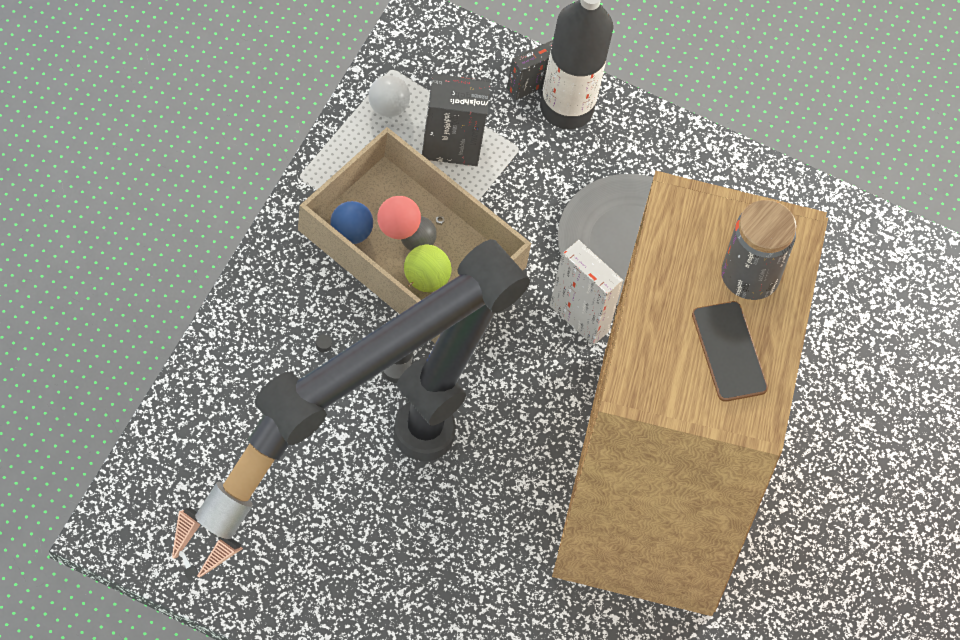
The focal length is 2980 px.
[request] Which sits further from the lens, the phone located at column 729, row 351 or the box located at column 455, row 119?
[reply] The box
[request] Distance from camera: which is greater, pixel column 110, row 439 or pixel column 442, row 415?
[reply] Pixel column 110, row 439
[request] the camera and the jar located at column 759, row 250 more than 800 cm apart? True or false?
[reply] False
